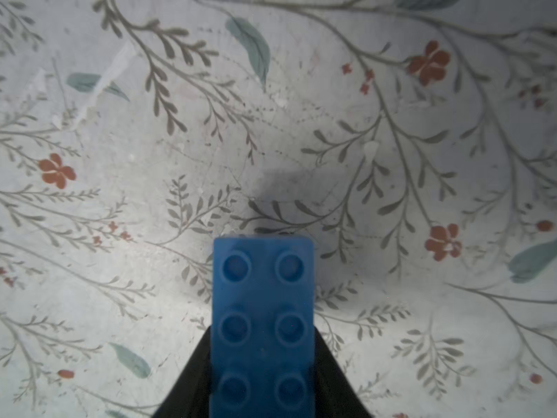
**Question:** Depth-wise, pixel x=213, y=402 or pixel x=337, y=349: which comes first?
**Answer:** pixel x=213, y=402

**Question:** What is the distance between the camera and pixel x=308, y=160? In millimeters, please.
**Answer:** approximately 105 millimetres

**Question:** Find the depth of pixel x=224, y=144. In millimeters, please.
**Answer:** approximately 100 millimetres

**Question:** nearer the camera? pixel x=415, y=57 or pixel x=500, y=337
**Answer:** pixel x=415, y=57

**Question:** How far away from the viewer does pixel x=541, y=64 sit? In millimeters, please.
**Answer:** approximately 105 millimetres

